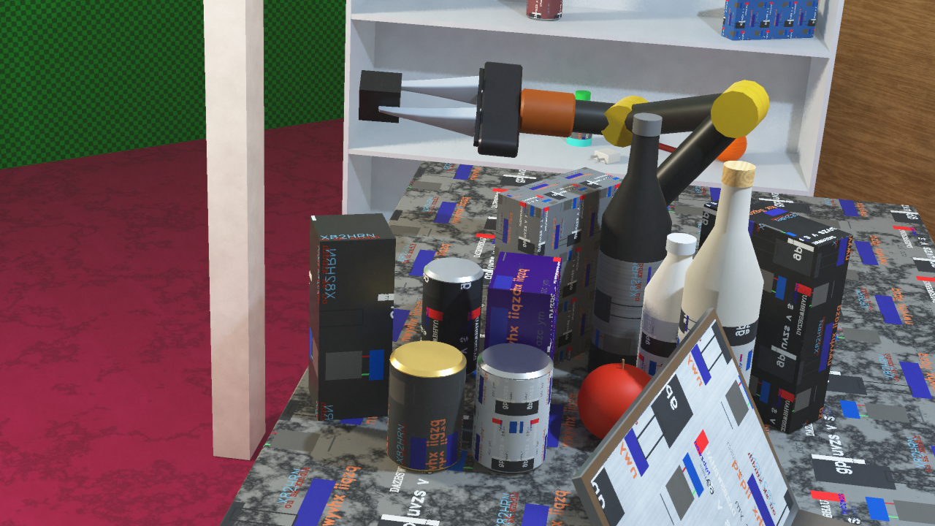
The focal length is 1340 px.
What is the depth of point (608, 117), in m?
1.675
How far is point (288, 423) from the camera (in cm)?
137.8
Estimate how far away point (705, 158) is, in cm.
152.4
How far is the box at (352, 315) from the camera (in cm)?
139.3
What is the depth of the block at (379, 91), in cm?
169.6
